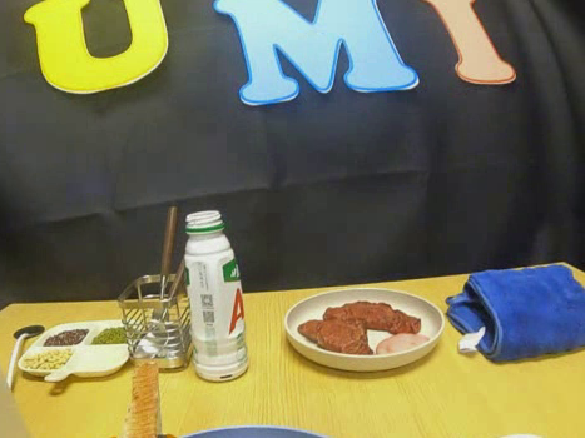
distance camera the spot at pixel <278, 98>
(Unit: mm) Answer in a sentence.
The z-distance from the camera to the spot at pixel <278, 98> is 772mm.
Which is nearest the camera out of the spot at pixel <26, 409> and the small divided dish at <77, 348>? Answer in a sentence.
Comparing the spot at pixel <26, 409> and the small divided dish at <77, 348>, the smaller distance from the camera belongs to the spot at pixel <26, 409>.
Find the distance between the white bottle at <216, 300> and the camera. (Unit: mm) Answer in a sentence.
The camera sees the white bottle at <216, 300> at a depth of 405mm.
Is the spot at pixel <405, 209> nearer than 1000mm to the camera or not? Answer yes or no.
Yes
Figure out the depth difference between the spot at pixel <429, 379> and the closer spot at pixel <346, 417>
(Unit: mm) Answer in a sentence.
Along the optical axis, the spot at pixel <429, 379> is offset behind the spot at pixel <346, 417> by 61mm.
I want to know how far the spot at pixel <253, 434> is from the white bottle at <216, 300>. (Unit: mm) Answer in a sentence.
The 3D distance between the spot at pixel <253, 434> and the white bottle at <216, 300> comes to 169mm.
When you look at this photo, can you tell me which of the two, the spot at pixel <253, 434> or the spot at pixel <59, 199>, is positioned farther away from the camera that took it? Answer in a sentence.
Out of the spot at pixel <253, 434> and the spot at pixel <59, 199>, the one further from the camera is the spot at pixel <59, 199>.
